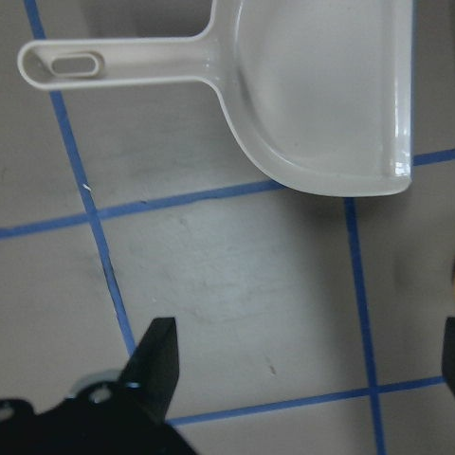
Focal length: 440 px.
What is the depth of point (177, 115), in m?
0.399
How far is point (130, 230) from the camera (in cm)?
41.8
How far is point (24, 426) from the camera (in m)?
0.087
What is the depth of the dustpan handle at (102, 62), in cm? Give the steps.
Real span ~ 15.4 cm
Edge pixels: (18, 65), (216, 59)
Span in the image = sqrt((216 - 18)**2 + (65 - 59)**2) = 198 px
Distance from the camera = focal length * real span / span in the image = 440 * 15.4 / 198 = 34.2 cm
